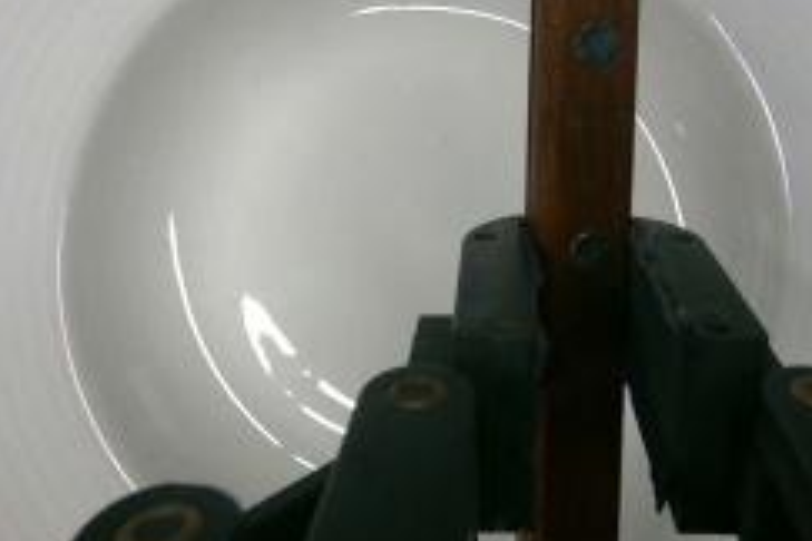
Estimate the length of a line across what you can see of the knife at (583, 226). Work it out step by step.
True size ≈ 1.2 cm
Endpoints: (530, 225), (631, 228)
Size in pixels = √((631 - 530)² + (228 - 225)²) = 101 px
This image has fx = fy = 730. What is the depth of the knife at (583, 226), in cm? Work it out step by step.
Distance from the camera = focal length · true size / size in pixels = 730 · 1.2 / 101 = 8.7 cm
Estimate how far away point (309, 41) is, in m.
0.173
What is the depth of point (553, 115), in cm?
8.3
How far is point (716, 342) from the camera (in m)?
0.073
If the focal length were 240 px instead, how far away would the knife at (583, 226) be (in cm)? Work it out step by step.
Distance from the camera = focal length · true size / size in pixels = 240 · 1.2 / 101 = 2.9 cm
